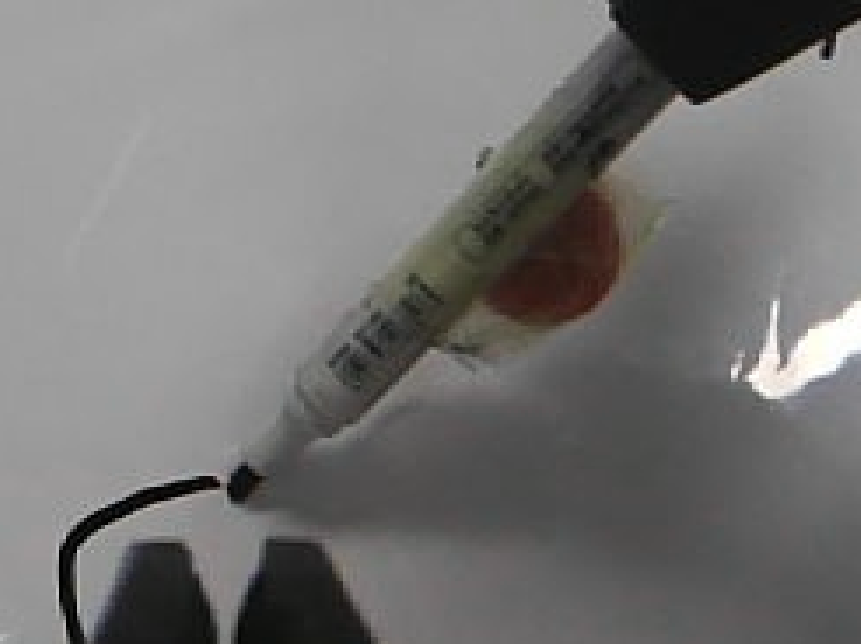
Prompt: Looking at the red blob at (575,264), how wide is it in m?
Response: 0.014 m

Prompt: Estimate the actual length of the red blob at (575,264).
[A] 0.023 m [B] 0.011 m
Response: [A]

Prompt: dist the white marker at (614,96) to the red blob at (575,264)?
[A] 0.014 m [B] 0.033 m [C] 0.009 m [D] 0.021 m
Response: [B]

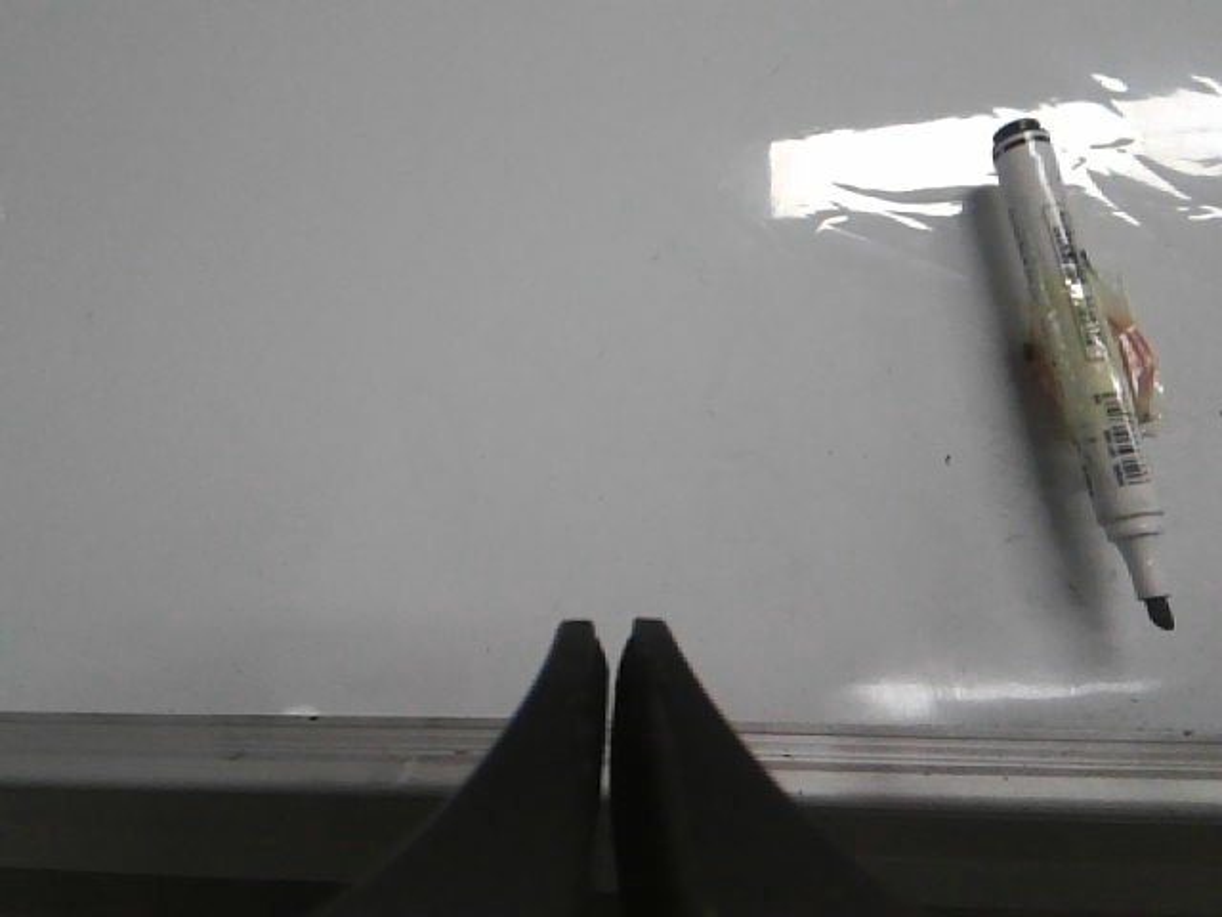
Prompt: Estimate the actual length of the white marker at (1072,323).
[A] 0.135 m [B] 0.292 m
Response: [A]

